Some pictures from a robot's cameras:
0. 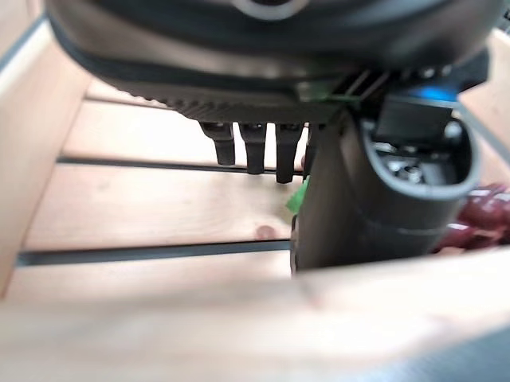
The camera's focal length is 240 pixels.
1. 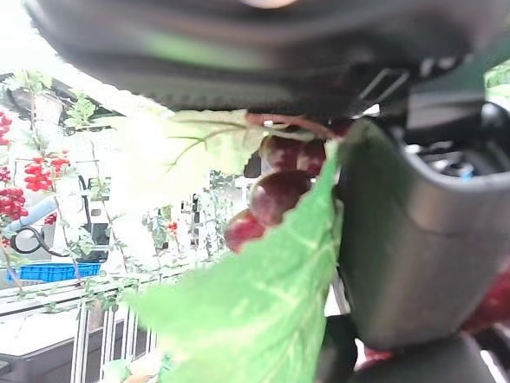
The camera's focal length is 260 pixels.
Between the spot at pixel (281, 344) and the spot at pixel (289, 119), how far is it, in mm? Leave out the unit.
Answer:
57
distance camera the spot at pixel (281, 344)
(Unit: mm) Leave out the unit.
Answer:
62
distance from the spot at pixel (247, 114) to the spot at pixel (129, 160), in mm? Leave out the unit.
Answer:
41
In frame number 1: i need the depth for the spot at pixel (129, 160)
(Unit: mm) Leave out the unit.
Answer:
86
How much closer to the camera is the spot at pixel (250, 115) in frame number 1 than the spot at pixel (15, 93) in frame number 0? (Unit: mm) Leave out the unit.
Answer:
49
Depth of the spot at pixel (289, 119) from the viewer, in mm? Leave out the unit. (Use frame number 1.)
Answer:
72
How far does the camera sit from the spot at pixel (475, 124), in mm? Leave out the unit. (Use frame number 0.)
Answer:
229
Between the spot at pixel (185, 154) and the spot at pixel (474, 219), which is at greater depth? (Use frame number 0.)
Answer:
spot at pixel (185, 154)
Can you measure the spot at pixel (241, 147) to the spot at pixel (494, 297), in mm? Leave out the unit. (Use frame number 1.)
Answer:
83
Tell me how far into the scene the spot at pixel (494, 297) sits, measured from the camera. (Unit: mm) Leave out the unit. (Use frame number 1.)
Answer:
69
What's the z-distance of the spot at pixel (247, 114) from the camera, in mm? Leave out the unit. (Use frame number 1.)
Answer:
72
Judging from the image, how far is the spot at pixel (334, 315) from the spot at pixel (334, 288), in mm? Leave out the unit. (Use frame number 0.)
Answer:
8
